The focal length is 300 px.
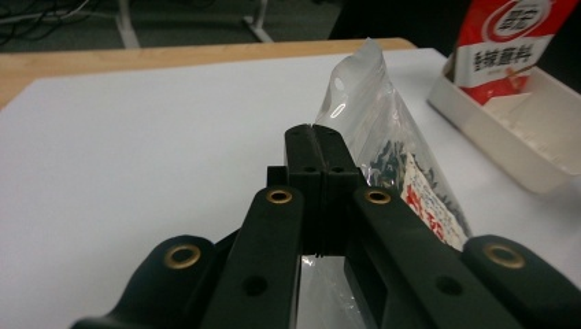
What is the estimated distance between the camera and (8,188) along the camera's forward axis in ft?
0.71

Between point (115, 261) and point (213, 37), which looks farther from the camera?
point (213, 37)

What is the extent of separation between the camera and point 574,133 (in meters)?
0.44

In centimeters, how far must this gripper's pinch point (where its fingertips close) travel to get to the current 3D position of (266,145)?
21.3

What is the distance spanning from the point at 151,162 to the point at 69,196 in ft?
0.22

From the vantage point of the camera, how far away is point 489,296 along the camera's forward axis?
0.05m

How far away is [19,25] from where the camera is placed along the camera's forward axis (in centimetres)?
135.0

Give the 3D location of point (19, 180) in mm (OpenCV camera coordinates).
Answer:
(-204, 12, 222)

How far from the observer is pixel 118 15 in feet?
4.98

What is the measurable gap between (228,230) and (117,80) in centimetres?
21.9

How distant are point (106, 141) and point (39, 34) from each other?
5.114 ft

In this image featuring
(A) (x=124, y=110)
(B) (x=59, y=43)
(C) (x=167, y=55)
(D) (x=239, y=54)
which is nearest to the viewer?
(A) (x=124, y=110)

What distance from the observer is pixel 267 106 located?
366 mm

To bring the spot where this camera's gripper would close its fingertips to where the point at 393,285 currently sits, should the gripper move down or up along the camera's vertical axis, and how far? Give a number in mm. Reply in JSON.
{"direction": "down", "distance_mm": 28}

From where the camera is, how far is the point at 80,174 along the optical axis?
0.783ft

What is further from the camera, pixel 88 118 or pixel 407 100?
pixel 407 100

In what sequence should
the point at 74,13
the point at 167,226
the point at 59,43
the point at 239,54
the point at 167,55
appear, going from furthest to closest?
the point at 74,13 → the point at 59,43 → the point at 239,54 → the point at 167,55 → the point at 167,226

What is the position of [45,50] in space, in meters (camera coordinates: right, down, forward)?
(-1.071, -0.502, 1.291)

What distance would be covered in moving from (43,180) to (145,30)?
1.65 m

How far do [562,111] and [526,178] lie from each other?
0.15 m

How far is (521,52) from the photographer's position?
43.5 cm

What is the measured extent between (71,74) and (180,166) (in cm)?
18.3

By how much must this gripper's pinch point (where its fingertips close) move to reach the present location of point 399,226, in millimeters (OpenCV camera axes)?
(20, 19, -41)

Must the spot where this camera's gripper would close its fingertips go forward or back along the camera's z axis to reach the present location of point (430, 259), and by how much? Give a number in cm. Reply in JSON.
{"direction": "back", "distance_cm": 5.1}

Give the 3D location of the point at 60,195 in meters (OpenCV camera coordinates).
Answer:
(-0.174, 0.023, 0.223)

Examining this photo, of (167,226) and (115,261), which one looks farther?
(167,226)

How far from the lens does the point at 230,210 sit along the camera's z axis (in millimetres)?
253
